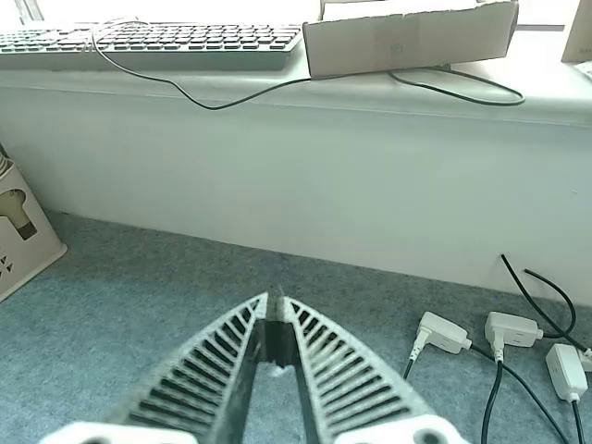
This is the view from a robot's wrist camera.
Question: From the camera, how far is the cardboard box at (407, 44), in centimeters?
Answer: approximately 37.2 cm

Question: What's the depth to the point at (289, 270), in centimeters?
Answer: approximately 57.8 cm

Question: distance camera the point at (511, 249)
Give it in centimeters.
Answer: approximately 47.6 cm

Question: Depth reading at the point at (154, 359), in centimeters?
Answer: approximately 48.8 cm

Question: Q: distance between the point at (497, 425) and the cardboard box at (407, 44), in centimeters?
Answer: approximately 36.3 cm

